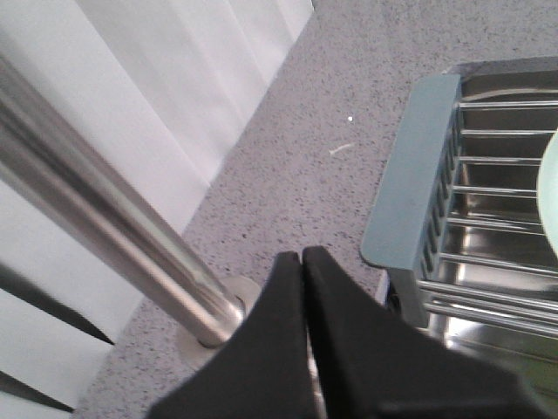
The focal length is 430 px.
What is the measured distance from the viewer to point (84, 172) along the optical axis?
0.132 m

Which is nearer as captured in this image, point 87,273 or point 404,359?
point 404,359

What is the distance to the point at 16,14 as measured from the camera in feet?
0.757

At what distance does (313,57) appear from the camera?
0.522 m

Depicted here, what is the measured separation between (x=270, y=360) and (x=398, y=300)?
8.65 inches

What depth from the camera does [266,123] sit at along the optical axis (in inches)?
17.70

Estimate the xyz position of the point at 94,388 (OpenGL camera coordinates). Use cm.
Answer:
(-11.5, -13.3, -28.9)

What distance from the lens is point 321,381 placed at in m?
0.085

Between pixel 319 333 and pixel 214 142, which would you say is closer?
pixel 319 333

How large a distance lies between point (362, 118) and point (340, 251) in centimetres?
16.5

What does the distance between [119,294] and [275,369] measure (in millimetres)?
283

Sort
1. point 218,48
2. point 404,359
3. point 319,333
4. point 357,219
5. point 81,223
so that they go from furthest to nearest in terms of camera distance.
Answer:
1. point 218,48
2. point 357,219
3. point 81,223
4. point 319,333
5. point 404,359

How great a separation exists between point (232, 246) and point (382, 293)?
0.128 meters

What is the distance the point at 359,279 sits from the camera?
0.891ft

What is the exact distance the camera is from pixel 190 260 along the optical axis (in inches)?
6.94

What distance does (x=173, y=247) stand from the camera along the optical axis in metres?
0.164

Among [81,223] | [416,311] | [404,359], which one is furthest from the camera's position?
[416,311]

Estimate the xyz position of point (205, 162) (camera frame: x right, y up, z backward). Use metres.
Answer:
(-0.058, 0.027, -0.408)

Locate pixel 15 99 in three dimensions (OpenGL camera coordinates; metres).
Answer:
(-0.066, 0.024, -0.114)

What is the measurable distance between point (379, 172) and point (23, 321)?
0.282 meters

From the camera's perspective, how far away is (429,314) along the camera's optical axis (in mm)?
274

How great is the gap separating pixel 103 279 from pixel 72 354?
0.168ft
